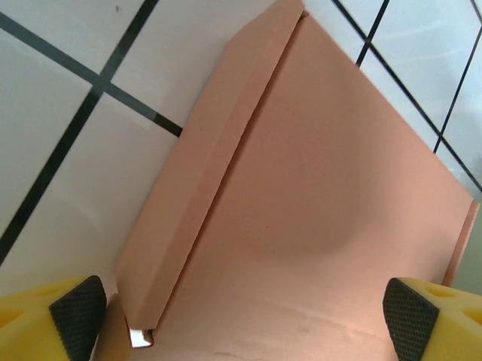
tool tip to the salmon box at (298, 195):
3.4 centimetres
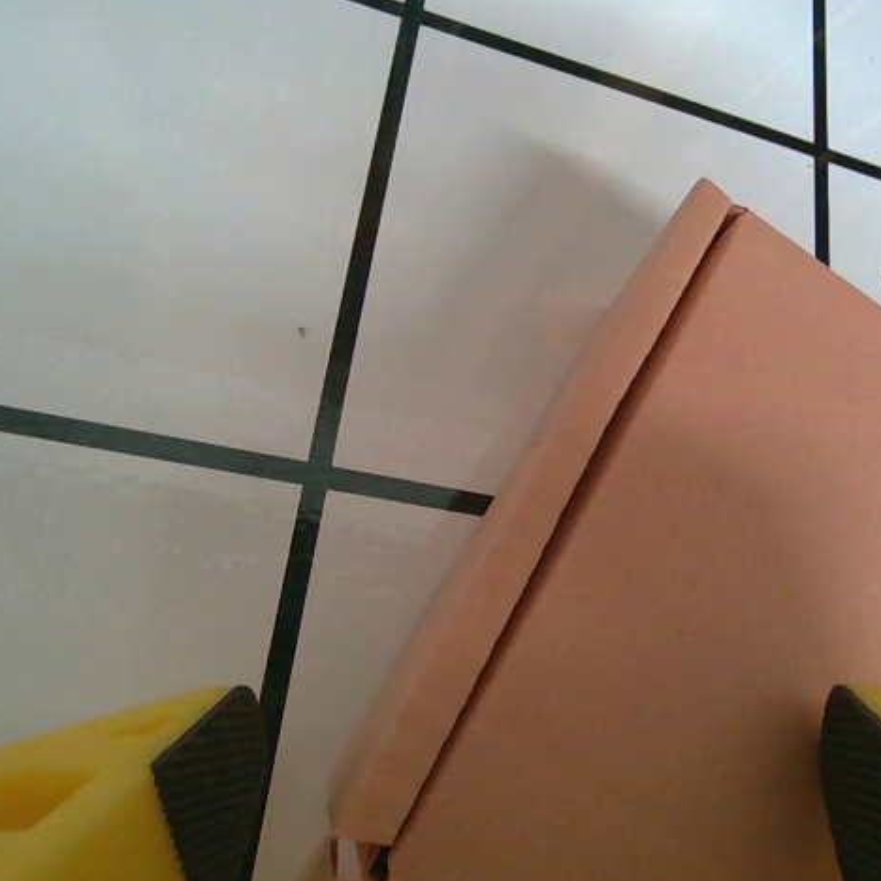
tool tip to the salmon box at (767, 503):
4.1 centimetres
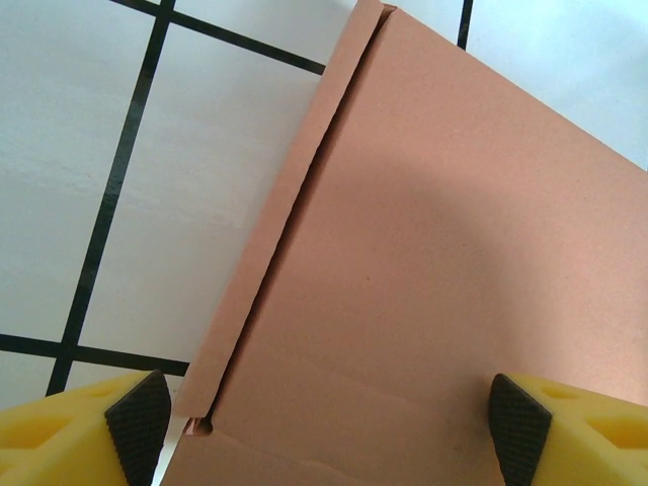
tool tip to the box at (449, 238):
4.5 centimetres
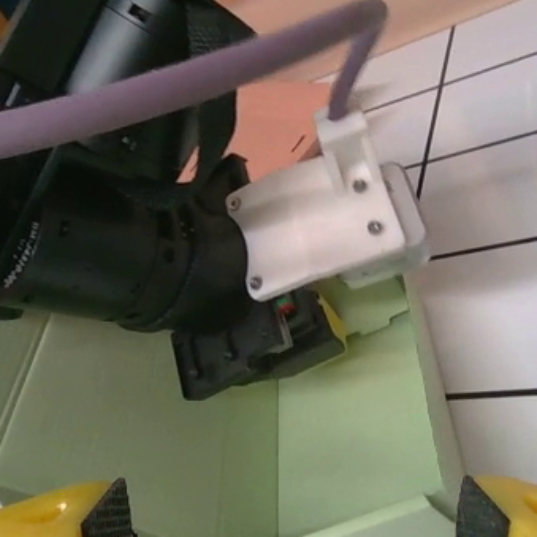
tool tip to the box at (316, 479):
23.1 centimetres
